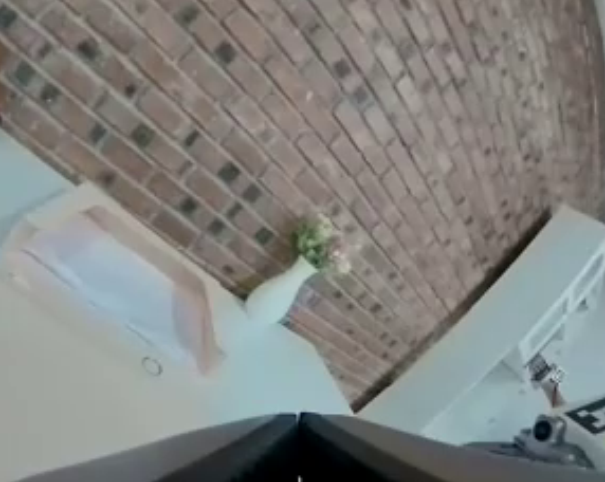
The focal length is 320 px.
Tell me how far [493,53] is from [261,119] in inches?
31.71

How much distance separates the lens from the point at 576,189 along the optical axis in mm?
1485

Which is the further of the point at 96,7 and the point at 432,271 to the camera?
the point at 432,271

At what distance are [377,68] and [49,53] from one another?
744 millimetres

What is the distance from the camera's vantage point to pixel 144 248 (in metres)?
0.578

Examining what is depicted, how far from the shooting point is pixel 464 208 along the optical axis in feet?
3.754

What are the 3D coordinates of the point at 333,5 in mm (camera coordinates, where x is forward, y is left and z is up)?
(657, -73, 549)

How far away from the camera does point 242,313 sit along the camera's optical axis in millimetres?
805

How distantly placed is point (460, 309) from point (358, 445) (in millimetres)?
1609

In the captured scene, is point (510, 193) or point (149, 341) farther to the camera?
point (510, 193)

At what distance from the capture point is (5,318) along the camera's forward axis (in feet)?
0.826

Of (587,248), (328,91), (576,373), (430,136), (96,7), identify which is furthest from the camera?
(576,373)

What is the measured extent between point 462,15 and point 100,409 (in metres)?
1.189

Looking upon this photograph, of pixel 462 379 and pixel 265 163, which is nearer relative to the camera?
pixel 265 163

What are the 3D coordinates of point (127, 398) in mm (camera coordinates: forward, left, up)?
(310, 198, -177)

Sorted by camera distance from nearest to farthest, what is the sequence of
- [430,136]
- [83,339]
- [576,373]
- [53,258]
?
[83,339] → [53,258] → [430,136] → [576,373]

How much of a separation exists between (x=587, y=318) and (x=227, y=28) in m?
2.423

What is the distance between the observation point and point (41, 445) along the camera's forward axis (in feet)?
0.624

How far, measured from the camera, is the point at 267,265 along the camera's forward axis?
0.900 meters

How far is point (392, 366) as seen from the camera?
1.443 meters

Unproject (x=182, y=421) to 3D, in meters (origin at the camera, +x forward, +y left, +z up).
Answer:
(0.347, 0.148, -0.223)

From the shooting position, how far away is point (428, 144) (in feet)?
3.092

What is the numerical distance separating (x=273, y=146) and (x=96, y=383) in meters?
0.624
